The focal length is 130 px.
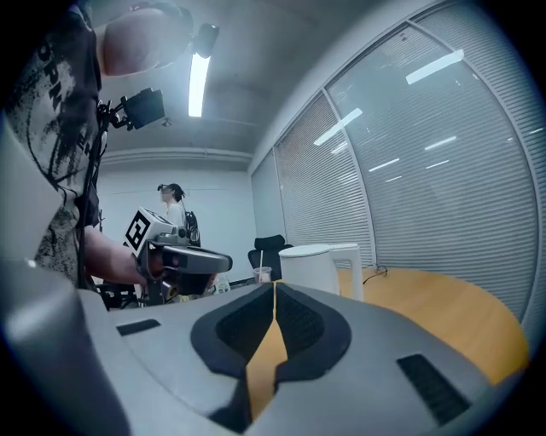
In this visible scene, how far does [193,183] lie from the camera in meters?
2.489

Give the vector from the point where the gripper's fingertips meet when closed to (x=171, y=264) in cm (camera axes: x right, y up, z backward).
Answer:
(-15.6, -1.9, -6.0)

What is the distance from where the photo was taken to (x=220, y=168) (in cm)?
275.1

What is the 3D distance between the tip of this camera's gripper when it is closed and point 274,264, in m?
1.257

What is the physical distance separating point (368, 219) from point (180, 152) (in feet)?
10.048

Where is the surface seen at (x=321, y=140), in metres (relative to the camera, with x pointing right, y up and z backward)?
(0.455, 0.758, -1.093)

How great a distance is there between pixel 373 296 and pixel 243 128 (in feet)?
10.205

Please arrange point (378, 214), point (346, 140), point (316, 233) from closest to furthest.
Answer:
point (378, 214), point (346, 140), point (316, 233)

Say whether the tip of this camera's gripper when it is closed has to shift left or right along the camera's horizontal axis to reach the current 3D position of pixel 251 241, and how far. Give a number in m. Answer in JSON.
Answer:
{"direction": "left", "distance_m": 0.473}

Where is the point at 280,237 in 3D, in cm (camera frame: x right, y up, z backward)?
(7.3, -20.9, -148.9)

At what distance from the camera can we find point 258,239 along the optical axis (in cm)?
143.0

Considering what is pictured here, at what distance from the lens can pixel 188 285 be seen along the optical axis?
7.37 inches

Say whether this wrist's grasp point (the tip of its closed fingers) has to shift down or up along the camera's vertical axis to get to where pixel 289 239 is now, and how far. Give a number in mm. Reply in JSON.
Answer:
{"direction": "down", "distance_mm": 217}

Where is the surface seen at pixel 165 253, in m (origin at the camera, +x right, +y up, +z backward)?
(-0.172, -0.054, -0.167)

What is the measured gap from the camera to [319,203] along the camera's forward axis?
1.199 metres

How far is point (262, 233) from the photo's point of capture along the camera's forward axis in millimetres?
2452

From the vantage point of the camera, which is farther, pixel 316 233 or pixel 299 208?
pixel 299 208

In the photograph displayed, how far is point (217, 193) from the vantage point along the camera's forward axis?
2.631 m

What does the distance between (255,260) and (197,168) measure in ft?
8.394

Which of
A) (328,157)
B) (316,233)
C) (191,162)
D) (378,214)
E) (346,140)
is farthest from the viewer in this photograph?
(191,162)

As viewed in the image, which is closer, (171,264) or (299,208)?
(171,264)

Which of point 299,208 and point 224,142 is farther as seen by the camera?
point 224,142

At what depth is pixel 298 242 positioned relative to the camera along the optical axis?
1523 millimetres

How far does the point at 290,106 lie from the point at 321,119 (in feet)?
2.175

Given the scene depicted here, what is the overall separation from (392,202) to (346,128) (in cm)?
68.6

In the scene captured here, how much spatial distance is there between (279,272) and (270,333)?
0.986 m

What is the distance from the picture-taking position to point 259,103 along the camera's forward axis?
1786 millimetres
